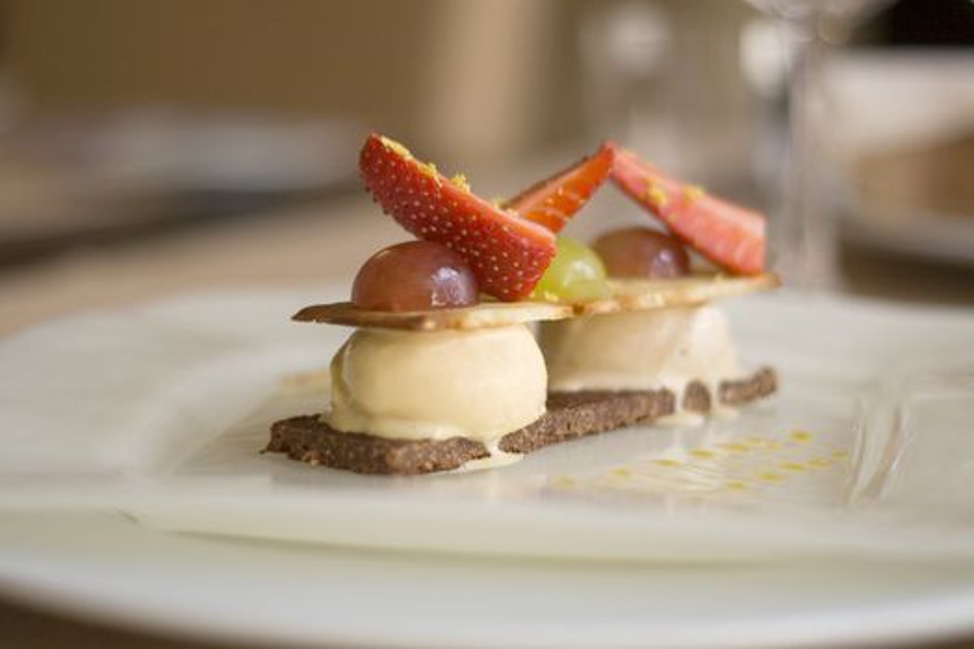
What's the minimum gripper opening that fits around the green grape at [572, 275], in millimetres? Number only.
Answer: 14
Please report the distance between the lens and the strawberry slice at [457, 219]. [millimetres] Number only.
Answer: 391
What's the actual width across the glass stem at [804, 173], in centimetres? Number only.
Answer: 0.9
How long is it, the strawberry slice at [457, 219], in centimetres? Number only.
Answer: 3.9
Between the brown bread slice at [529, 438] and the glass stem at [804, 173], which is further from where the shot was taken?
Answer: glass stem
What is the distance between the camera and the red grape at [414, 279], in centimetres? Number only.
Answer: 38.5
